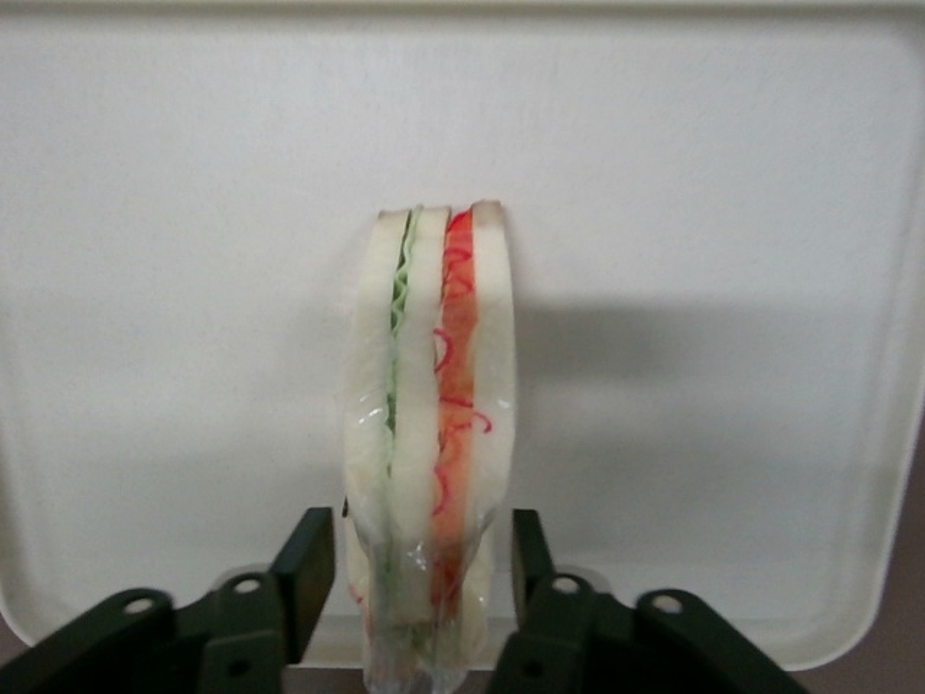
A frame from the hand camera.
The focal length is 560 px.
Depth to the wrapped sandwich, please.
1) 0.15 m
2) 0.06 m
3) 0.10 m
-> 1
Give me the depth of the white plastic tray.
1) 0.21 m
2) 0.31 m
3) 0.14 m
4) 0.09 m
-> 1
